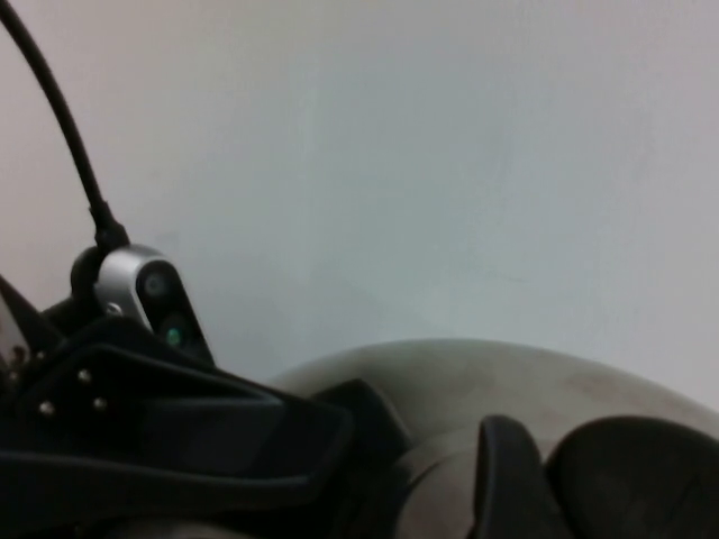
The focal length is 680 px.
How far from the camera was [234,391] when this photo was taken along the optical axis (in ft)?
0.457

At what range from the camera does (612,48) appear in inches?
17.29

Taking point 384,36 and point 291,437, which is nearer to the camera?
point 291,437

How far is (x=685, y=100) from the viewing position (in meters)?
0.447

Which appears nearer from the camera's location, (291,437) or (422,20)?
(291,437)

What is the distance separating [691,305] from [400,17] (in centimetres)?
30.3

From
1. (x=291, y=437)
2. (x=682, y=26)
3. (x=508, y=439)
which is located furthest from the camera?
(x=682, y=26)

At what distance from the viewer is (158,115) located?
491 millimetres

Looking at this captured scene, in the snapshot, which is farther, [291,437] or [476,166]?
[476,166]

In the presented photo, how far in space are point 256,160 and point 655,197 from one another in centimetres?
29.0

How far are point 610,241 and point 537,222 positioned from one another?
5.4 cm

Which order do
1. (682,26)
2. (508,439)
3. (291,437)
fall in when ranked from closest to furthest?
(508,439) → (291,437) → (682,26)

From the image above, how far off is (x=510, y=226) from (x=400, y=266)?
0.090 m

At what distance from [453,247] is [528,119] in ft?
0.359

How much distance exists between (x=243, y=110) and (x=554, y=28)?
0.738ft

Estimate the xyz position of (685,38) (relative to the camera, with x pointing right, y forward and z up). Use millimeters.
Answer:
(208, 435, 156)

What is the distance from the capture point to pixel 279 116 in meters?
0.517

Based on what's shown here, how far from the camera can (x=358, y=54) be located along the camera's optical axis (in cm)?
48.6

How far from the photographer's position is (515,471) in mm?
95

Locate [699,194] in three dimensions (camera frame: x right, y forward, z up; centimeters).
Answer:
(23.6, 47.5, 6.2)

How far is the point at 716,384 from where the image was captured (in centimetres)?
54.3

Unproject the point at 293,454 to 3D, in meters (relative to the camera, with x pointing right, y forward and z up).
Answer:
(-0.012, 0.128, -0.032)

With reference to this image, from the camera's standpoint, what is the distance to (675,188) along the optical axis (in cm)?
47.3
